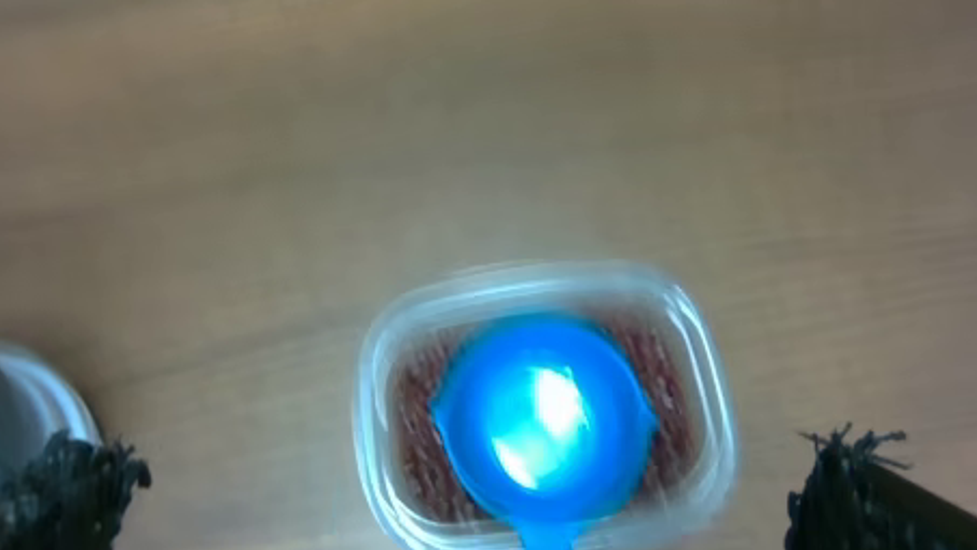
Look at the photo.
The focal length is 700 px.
> Is the gripper more to the left than the scoop located at (540, 406) is?
(A) Yes
(B) No
A
> After a 26 centimeters push forward along its pointing axis, is the end effector still shy of the scoop located at (540, 406)?
(A) No
(B) Yes
A
